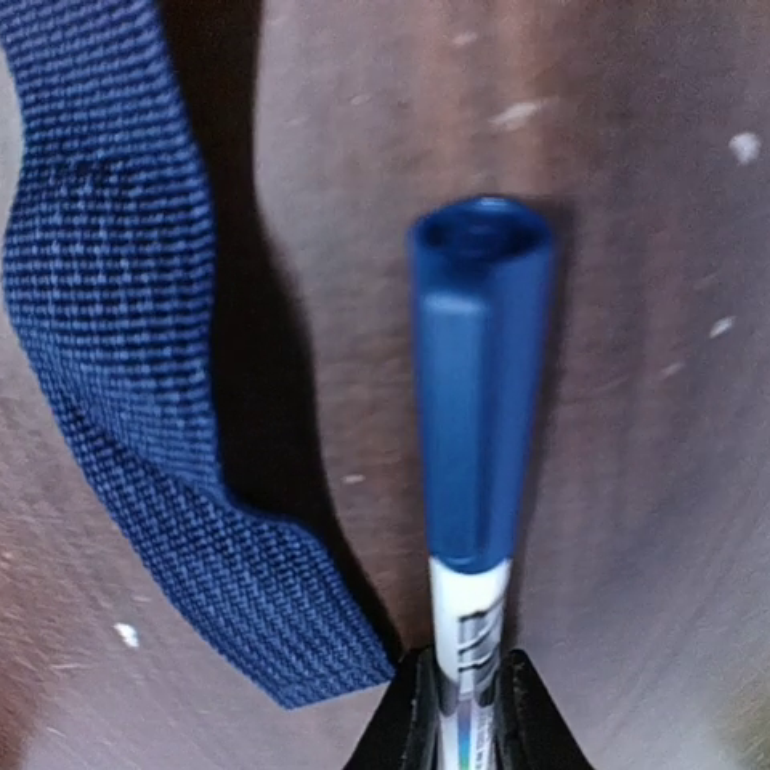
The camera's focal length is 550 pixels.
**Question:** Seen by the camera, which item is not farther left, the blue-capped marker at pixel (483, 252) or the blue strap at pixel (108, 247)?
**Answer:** the blue-capped marker

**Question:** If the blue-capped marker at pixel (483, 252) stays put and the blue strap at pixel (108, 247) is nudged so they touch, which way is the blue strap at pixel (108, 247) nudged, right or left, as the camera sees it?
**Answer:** right

